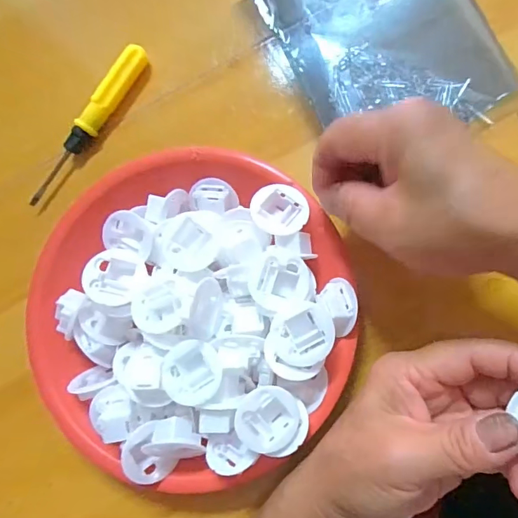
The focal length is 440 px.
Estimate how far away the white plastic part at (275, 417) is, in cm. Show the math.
Opposite edges: (234, 421), (308, 421)
Real span ≈ 3.9 cm
Apparent span = 308 − 234 = 74 px
Depth = focal length × real span ÷ apparent span = 440 × 3.9 ÷ 74 = 23.2 cm
